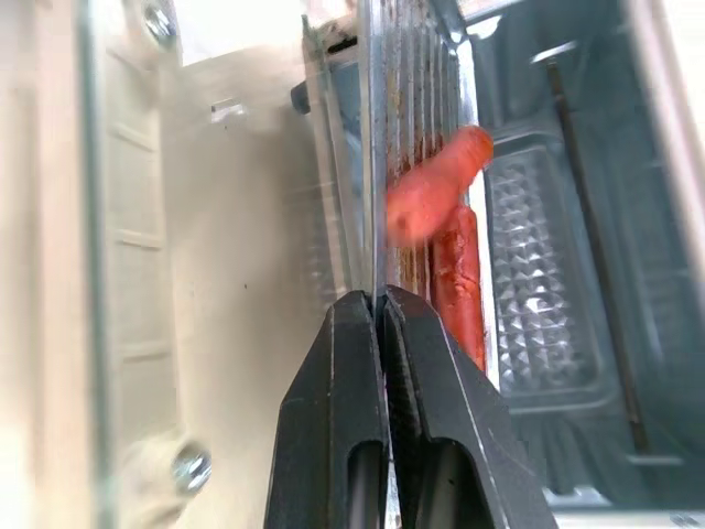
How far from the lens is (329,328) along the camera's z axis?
76 mm

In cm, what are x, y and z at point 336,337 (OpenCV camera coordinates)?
(-0.2, 1.2, 7.3)

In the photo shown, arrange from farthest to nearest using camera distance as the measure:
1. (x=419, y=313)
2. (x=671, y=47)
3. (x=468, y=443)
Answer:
(x=671, y=47) → (x=419, y=313) → (x=468, y=443)

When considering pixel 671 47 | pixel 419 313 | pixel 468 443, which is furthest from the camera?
pixel 671 47

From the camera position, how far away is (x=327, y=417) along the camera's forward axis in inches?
2.38

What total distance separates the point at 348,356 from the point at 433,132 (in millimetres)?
109

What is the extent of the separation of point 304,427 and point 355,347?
0.02 metres

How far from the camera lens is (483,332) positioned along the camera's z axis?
0.492 ft

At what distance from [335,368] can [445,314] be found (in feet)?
0.27

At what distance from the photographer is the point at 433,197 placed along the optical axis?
0.12 metres

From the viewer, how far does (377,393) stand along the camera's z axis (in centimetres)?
6.3

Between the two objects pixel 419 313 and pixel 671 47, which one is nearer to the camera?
pixel 419 313

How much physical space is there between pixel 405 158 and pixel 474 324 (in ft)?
0.19

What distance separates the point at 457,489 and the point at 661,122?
175 millimetres

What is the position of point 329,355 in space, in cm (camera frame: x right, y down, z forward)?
(-0.3, 1.5, 6.9)

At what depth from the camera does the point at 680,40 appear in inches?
6.34

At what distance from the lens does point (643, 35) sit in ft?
0.55

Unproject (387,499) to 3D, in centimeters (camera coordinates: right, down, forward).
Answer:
(0.6, 3.5, 6.4)

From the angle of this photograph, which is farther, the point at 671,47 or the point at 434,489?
the point at 671,47

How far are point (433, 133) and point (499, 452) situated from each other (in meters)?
0.12

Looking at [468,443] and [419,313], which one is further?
[419,313]

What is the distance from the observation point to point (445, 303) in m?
0.14

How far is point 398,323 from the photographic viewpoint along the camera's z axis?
76 millimetres
